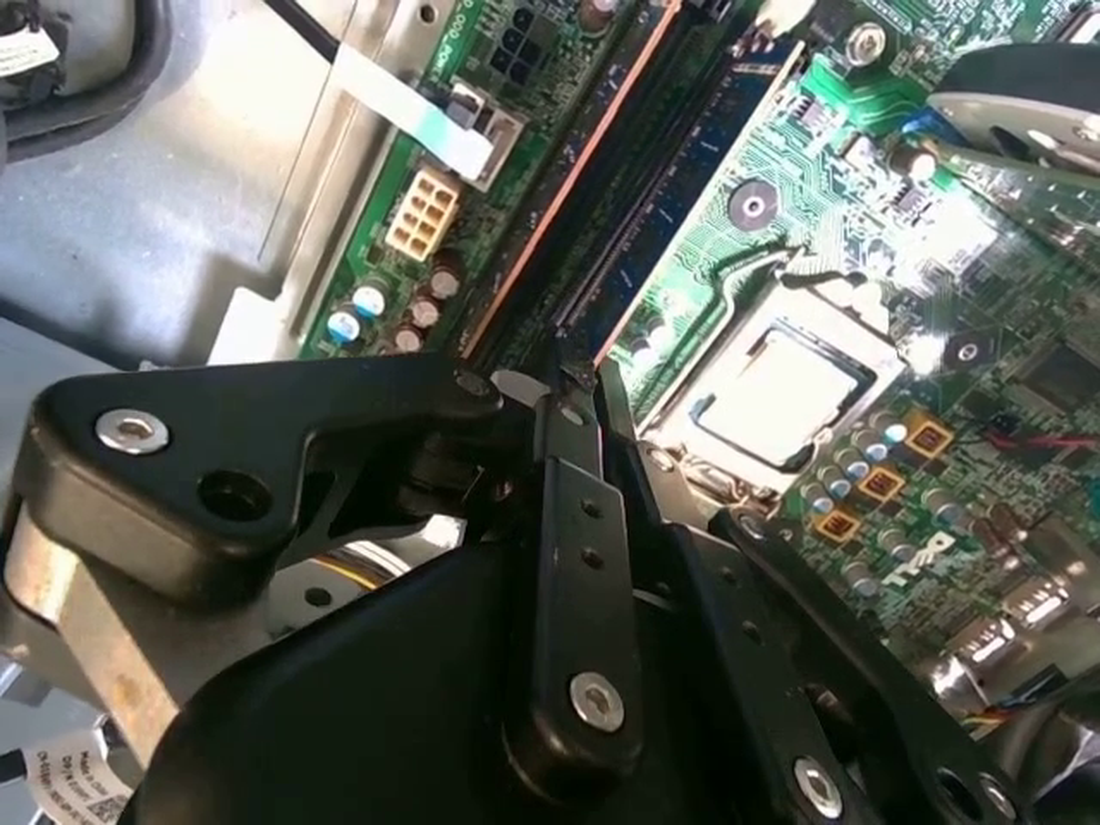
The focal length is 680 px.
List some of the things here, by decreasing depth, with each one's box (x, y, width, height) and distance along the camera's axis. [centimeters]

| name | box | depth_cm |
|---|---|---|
| cylindrical capacitor | [842, 562, 38, 36] | 22.5 |
| cylindrical capacitor | [971, 519, 41, 40] | 21.9 |
| cylindrical capacitor | [878, 528, 38, 36] | 21.7 |
| cylindrical capacitor | [988, 502, 40, 39] | 21.3 |
| cylindrical capacitor | [923, 488, 43, 38] | 20.9 |
| cylindrical capacitor | [801, 481, 33, 33] | 20.3 |
| cylindrical capacitor | [818, 466, 34, 32] | 19.9 |
| cylindrical capacitor | [834, 447, 36, 33] | 19.6 |
| cylindrical capacitor | [851, 430, 38, 32] | 19.3 |
| cylindrical capacitor | [870, 411, 38, 34] | 19.1 |
| cylindrical capacitor | [327, 306, 36, 39] | 17.0 |
| cylindrical capacitor | [394, 325, 29, 27] | 16.8 |
| cylindrical capacitor | [352, 280, 36, 38] | 16.7 |
| cylindrical capacitor | [409, 296, 31, 32] | 16.4 |
| black cable | [9, 101, 130, 62] | 16.4 |
| cylindrical capacitor | [428, 256, 33, 45] | 16.0 |
| black cable | [7, 0, 167, 158] | 15.3 |
| cylindrical capacitor | [887, 143, 50, 39] | 14.7 |

